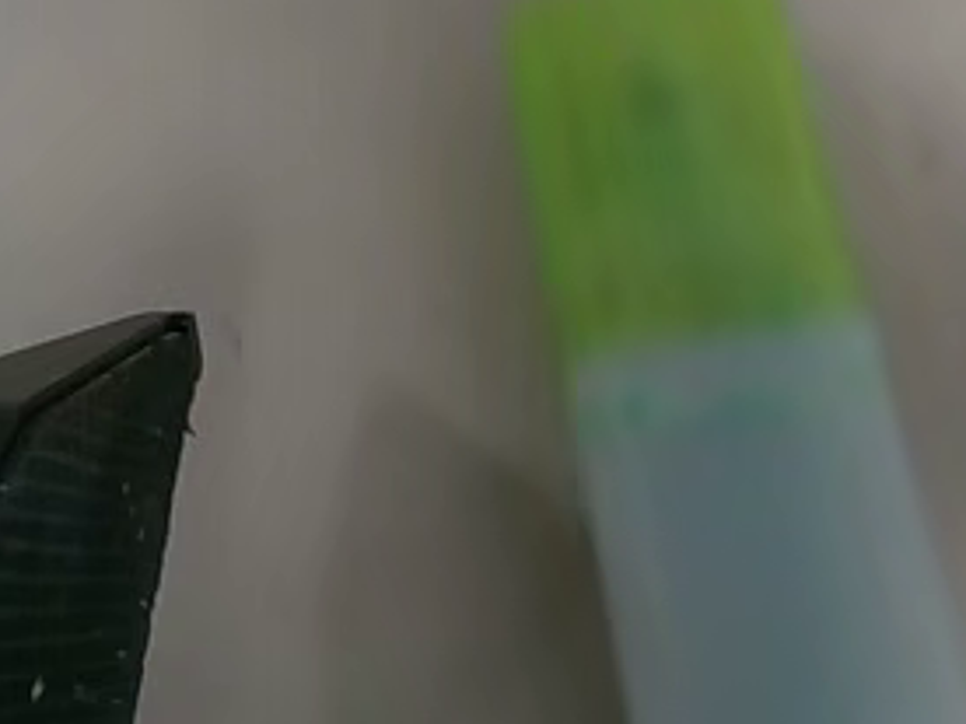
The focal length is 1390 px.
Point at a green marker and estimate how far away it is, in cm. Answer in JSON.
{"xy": [726, 438], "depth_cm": 11.2}
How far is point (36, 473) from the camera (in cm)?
7.3
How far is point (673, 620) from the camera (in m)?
0.107
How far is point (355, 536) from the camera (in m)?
0.120
